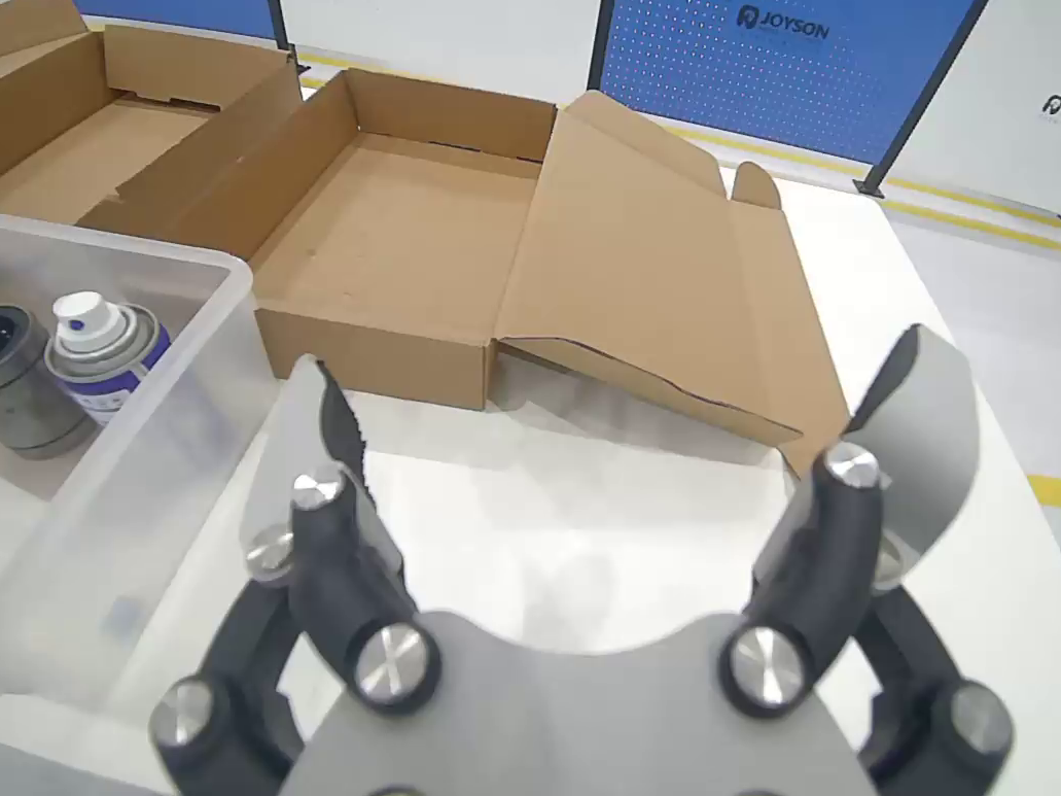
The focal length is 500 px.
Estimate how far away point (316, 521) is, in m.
0.074
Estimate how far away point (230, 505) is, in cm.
25.4
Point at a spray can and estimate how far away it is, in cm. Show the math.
Position in the image: (103, 348)
Endpoints: (64, 385), (126, 305)
Size in pixels = √((126 - 64)² + (385 - 305)²) = 101 px
Actual size ≈ 4.0 cm
Depth = focal length × actual size / size in pixels = 500 × 4.0 / 101 = 19.8 cm
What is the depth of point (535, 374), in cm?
34.3
